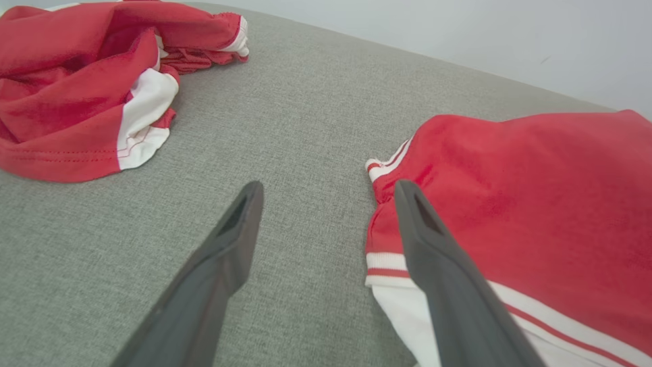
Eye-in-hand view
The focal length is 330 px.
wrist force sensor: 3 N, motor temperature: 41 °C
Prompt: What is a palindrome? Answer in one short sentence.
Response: A palindrome is a word or phrase that reads the same forwards and backwards.

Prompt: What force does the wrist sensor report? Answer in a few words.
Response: 3 N

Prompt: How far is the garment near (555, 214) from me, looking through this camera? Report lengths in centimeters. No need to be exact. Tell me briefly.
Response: Approximately 20 cm.

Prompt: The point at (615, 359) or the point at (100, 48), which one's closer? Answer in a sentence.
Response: That would be the point at (615, 359).

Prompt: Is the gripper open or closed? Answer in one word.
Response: Open

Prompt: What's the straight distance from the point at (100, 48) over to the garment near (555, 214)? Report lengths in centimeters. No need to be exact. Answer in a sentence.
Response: That's roughly 32 cm.

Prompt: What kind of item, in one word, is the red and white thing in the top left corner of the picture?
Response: Clothing

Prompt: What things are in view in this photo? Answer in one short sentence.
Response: Two red and white pieces of fabric, a grey surface, a pale wall and two dark gripper fingers are in view.

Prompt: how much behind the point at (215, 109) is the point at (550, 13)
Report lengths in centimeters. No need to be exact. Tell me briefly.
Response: 27 cm.

